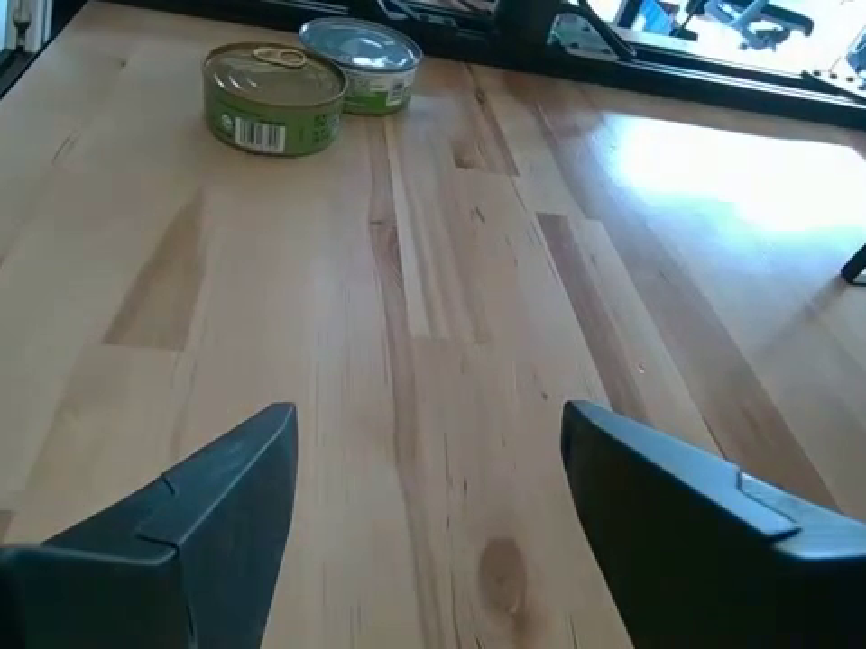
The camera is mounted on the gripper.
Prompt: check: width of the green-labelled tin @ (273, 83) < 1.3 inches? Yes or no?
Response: no

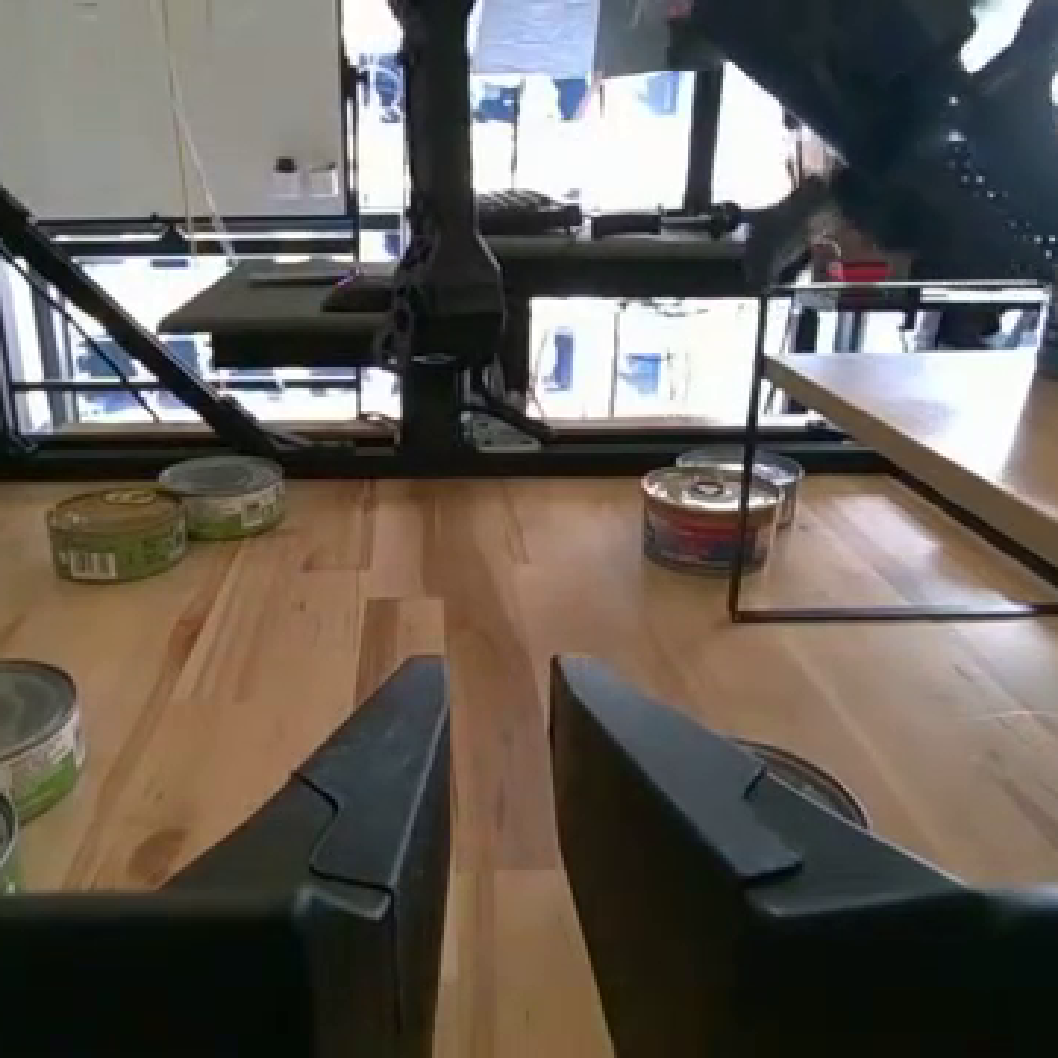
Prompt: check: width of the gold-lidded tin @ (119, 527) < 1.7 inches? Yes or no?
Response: no

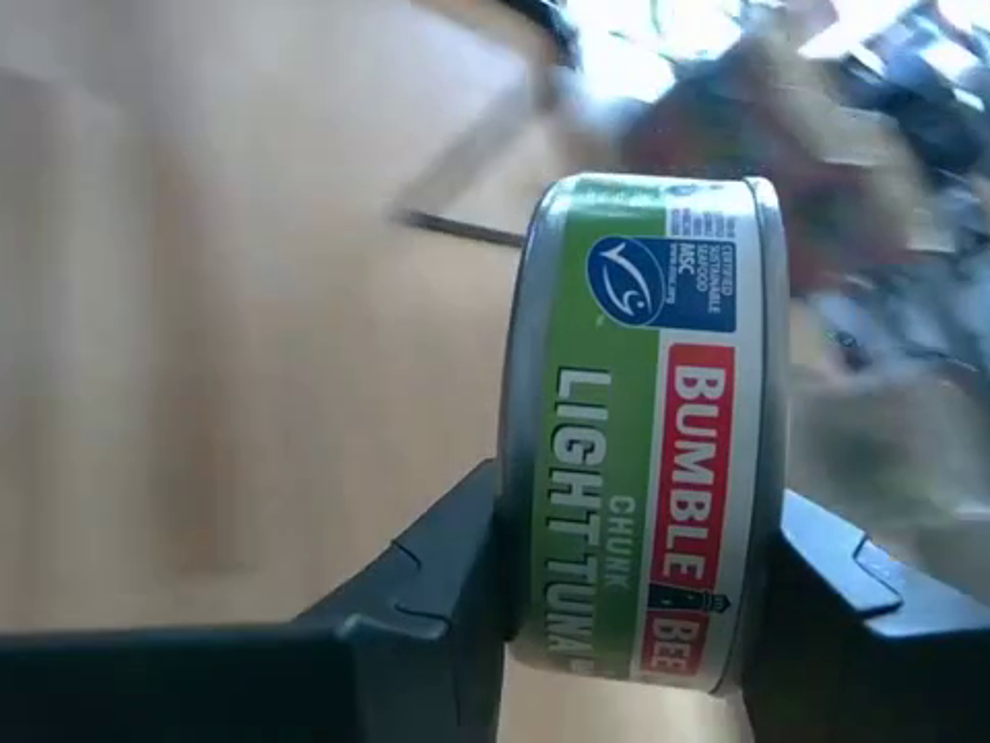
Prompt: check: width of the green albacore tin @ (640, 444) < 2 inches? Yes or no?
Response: yes

